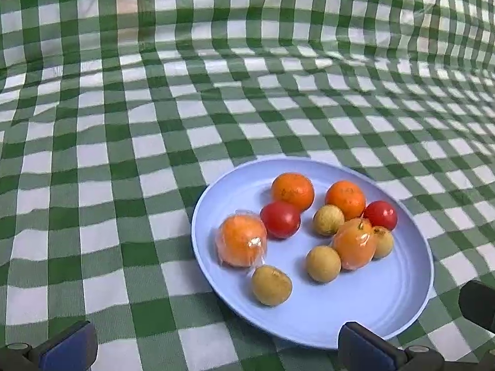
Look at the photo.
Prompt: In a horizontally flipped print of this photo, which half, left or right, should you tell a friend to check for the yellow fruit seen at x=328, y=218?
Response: left

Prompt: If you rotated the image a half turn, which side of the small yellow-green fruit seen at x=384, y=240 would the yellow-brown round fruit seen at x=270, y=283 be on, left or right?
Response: right

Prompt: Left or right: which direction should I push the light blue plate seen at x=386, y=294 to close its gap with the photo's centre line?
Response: left

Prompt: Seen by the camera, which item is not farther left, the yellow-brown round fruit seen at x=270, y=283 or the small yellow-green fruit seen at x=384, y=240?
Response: the small yellow-green fruit

